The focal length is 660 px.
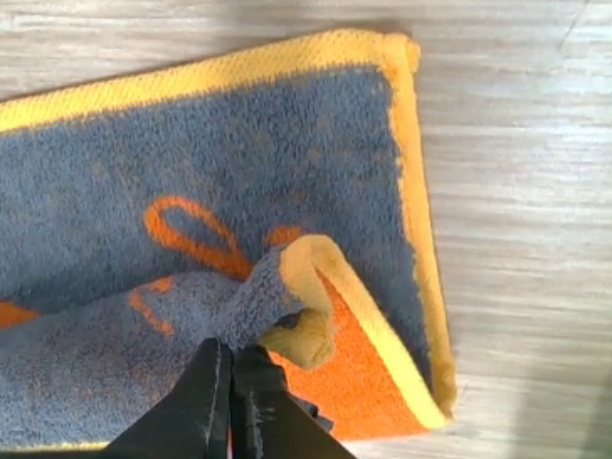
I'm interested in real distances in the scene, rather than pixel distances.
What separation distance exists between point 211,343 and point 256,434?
51mm

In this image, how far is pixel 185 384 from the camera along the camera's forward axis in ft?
0.347

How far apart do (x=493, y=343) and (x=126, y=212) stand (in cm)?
11.6

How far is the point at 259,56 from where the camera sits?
16.3 centimetres

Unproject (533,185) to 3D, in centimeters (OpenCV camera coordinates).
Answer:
(5.7, -1.1, 17.3)

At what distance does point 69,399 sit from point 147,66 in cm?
9.5

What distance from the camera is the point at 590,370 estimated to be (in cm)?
20.2

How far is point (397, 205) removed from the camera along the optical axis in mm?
179

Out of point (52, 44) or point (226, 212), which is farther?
point (226, 212)

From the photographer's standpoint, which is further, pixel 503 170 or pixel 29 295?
pixel 29 295

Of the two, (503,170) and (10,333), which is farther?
(10,333)

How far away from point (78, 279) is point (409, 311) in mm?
103

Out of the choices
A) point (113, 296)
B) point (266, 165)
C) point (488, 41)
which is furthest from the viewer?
point (113, 296)

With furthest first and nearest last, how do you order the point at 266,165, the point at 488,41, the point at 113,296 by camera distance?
the point at 113,296, the point at 266,165, the point at 488,41

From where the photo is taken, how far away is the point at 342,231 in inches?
7.24

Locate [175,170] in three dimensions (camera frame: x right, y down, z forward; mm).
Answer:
(-36, -16, 182)

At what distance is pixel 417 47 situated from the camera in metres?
0.158

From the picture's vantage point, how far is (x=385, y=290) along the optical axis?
0.190 m

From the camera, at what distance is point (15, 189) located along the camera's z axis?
0.622 ft

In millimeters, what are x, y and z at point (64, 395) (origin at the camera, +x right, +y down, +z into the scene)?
(-69, 48, 180)

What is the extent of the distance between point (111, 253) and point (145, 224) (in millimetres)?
16

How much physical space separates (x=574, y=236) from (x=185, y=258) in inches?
4.24

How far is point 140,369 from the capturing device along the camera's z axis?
0.586ft
